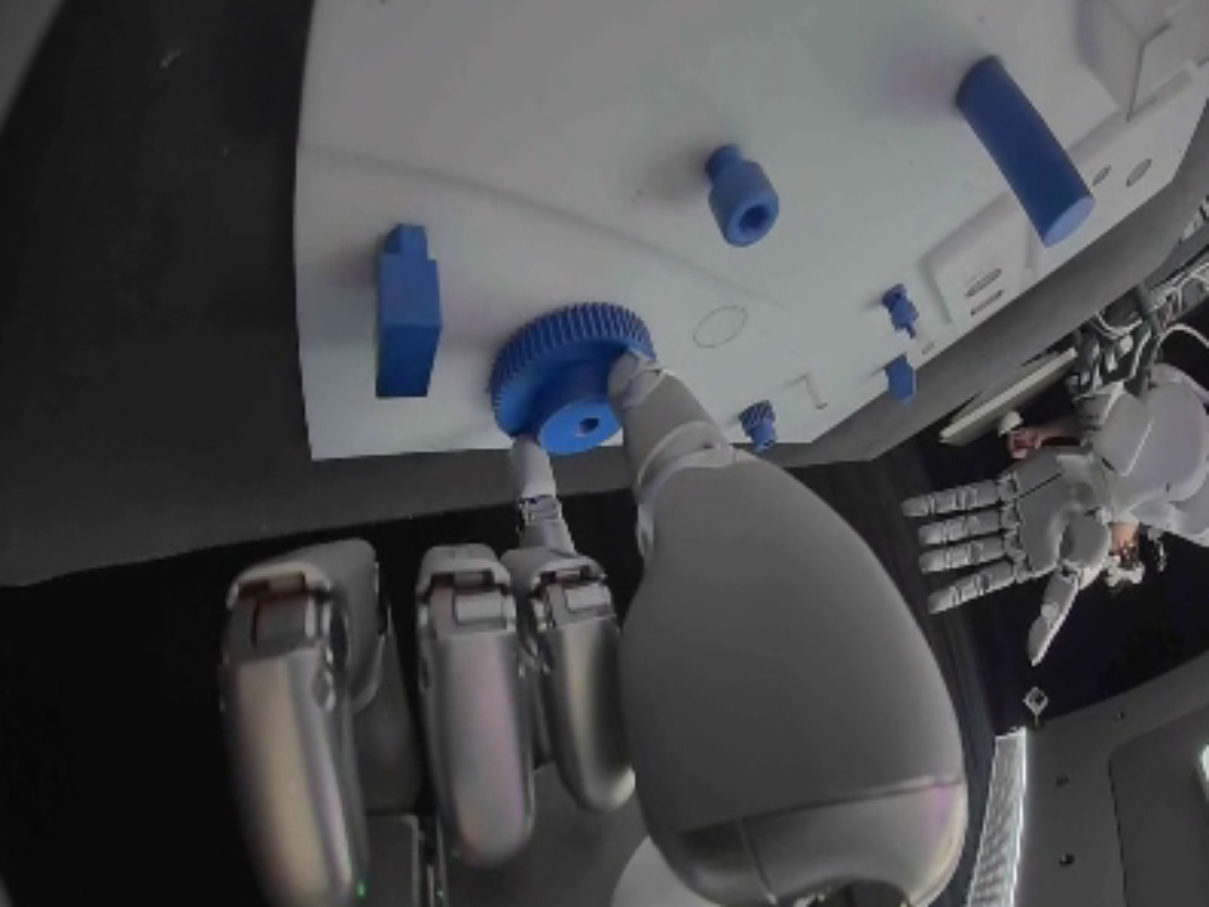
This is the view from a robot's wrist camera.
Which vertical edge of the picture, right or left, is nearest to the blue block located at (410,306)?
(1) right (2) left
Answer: 2
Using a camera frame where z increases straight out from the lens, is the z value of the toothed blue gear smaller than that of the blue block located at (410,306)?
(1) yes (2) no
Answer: 2
